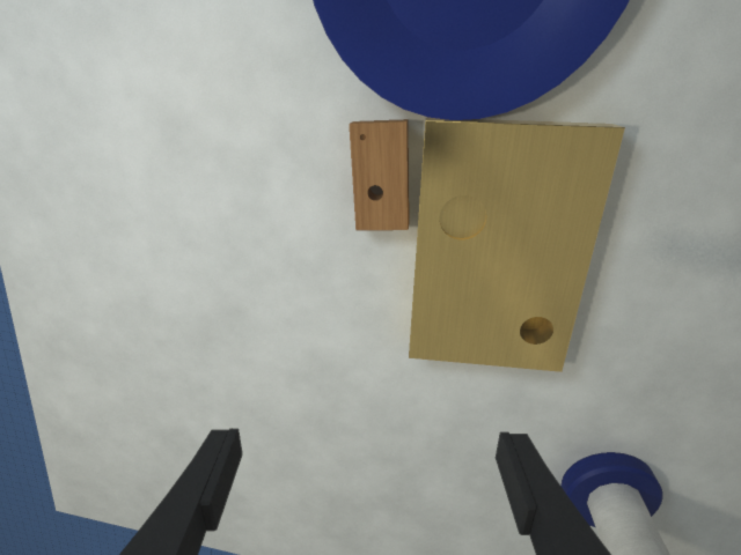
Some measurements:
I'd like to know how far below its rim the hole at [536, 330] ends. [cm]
~2.3 cm
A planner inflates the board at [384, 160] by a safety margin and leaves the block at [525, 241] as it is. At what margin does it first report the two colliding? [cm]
~0.7 cm
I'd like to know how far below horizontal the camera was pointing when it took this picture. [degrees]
~64°
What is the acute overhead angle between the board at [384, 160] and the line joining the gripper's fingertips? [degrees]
~87°
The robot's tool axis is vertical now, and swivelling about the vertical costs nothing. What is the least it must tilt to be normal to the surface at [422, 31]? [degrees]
~1°
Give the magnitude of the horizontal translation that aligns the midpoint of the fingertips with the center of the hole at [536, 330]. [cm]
~15.4 cm
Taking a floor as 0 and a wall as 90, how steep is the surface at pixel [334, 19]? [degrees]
~22°
